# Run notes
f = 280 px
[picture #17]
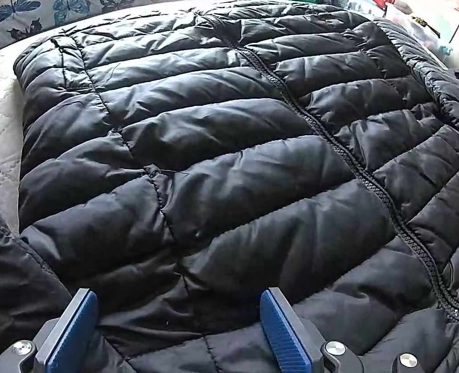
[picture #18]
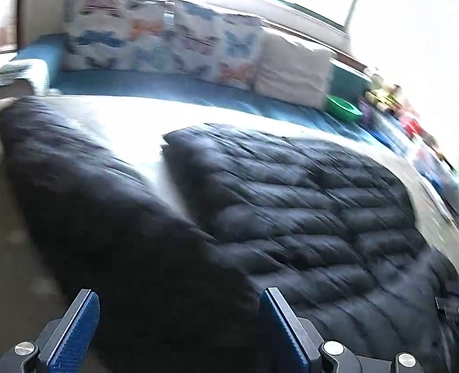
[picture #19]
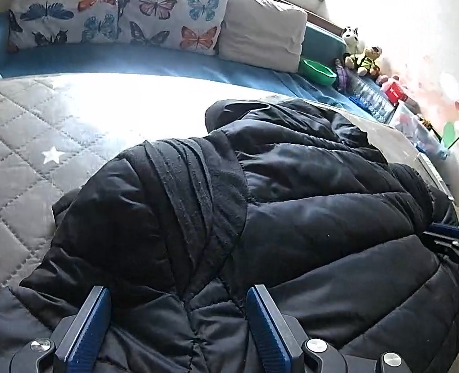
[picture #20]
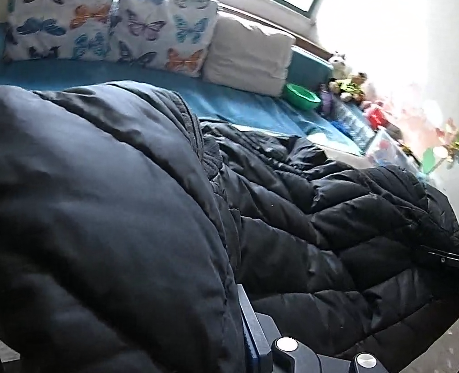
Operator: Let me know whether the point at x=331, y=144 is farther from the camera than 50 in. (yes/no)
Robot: yes
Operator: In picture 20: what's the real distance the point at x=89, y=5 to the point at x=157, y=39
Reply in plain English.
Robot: My estimate is 20.2 in.
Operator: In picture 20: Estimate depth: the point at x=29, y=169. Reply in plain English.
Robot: Looks like 2.0 in.
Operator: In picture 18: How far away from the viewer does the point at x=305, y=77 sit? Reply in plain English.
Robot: Estimated at 80.3 in.
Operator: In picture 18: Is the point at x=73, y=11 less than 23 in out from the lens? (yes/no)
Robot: no
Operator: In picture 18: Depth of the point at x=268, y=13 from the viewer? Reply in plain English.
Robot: Approximately 94.8 in.
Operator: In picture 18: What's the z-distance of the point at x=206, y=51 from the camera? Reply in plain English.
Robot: The point at x=206, y=51 sits about 70.6 in away.
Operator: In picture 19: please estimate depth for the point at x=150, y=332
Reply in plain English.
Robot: 4.2 in or so.
